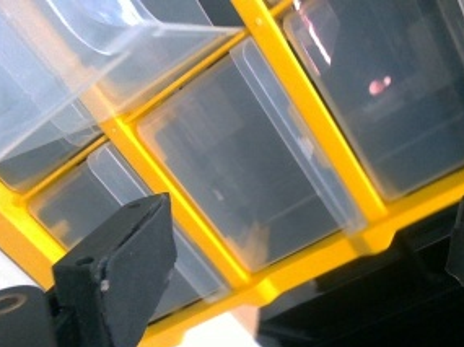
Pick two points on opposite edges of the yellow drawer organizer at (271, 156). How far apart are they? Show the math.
Real size: about 13.8 cm
Endpoints: (222, 46), (323, 272)
Size in pixels = sqrt((323 - 222)^2 + (272 - 46)^2) = 248 px
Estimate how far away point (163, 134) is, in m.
0.20
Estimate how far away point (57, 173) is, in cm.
20.7
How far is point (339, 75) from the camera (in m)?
0.18
